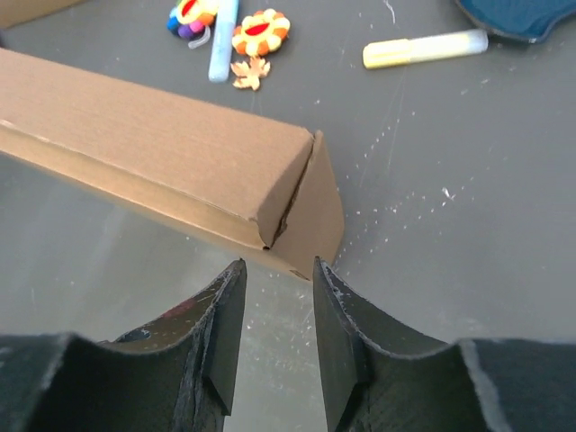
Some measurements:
How far away from the viewer does point (489, 167) sit, in cm? A rough figure will do. 32 cm.
So how far away from us is point (210, 257) in this picture, in cm? A rough figure will do. 35 cm.
Given point (371, 154) and point (197, 23), return the one closer to the camera. Point (371, 154).
Distance from camera: which is greater, point (177, 65) or point (444, 335)? Point (177, 65).
